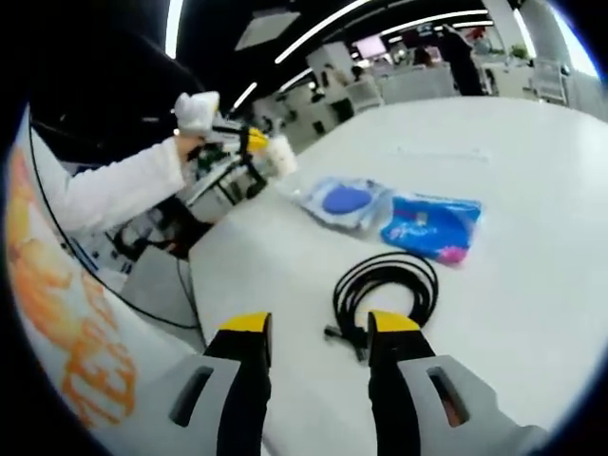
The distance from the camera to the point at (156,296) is 13 inches.
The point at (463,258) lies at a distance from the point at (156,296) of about 22 inches.
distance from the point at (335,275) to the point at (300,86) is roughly 184 inches
